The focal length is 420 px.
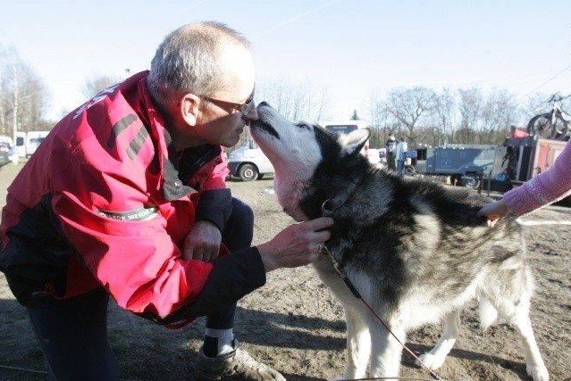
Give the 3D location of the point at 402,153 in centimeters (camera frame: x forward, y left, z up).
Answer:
(2176, -608, 195)

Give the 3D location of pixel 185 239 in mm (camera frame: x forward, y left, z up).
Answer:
(2333, 560, -275)

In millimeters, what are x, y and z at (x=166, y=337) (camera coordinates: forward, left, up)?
(3261, 931, -1154)

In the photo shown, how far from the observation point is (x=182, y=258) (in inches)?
88.6

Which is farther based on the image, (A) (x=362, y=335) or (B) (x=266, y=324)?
(B) (x=266, y=324)

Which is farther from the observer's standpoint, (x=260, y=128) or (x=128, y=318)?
(x=128, y=318)

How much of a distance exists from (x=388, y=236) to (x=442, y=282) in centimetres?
50

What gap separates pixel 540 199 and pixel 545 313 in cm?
204

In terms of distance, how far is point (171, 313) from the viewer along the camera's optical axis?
174 cm

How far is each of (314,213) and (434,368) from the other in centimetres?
151

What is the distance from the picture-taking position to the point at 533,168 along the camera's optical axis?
1393 cm

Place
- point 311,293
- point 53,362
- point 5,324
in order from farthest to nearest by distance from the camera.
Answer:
point 311,293 > point 5,324 > point 53,362

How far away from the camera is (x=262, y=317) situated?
3659 millimetres

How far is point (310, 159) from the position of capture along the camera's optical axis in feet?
7.98

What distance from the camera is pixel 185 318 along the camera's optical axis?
183 cm

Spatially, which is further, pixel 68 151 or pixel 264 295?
pixel 264 295

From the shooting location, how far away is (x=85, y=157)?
5.52ft

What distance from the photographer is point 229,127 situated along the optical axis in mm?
2116

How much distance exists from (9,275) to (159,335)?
1.53 m

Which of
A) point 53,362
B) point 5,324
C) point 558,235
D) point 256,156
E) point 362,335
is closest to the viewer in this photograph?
point 53,362

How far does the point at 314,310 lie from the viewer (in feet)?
12.5

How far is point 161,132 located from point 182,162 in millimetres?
470

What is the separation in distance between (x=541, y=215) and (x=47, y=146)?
409 inches
